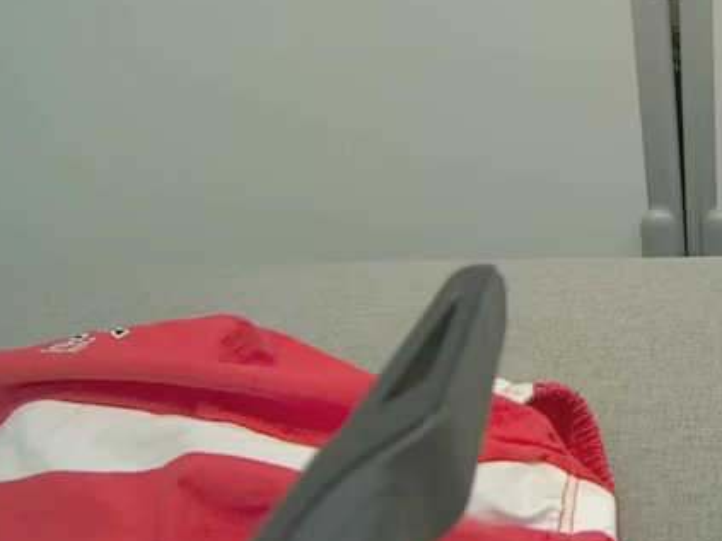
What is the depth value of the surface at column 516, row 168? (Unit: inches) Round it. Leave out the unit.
35
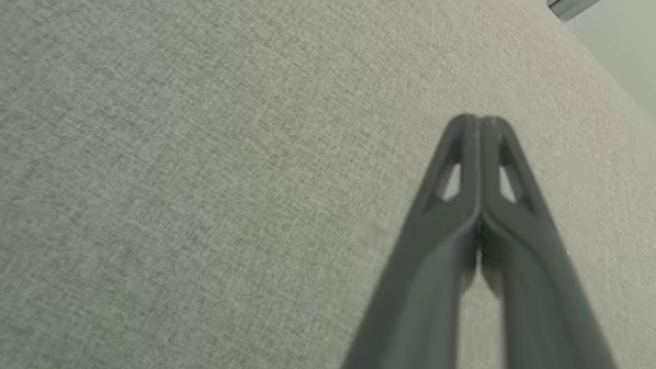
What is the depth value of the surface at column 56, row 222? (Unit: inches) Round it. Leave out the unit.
7
